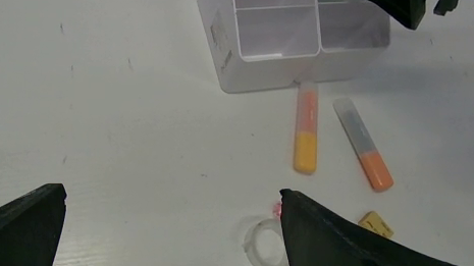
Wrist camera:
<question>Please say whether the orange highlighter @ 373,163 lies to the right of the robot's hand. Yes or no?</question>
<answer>yes</answer>
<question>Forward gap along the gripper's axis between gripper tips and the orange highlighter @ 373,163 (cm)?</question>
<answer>Roughly 19.8 centimeters.</answer>
